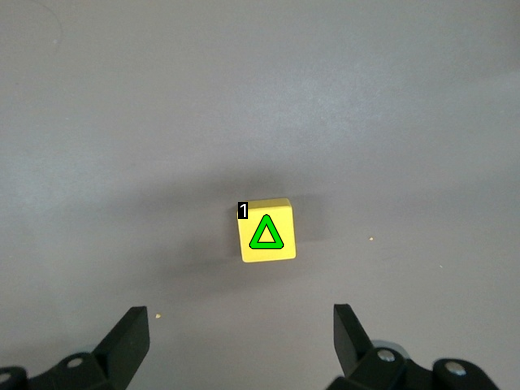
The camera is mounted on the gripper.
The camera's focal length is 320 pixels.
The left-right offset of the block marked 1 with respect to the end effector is 16 millimetres right.
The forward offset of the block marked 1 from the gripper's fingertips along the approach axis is 120 millimetres.
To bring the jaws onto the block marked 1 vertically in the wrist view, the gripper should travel 15 millimetres up.
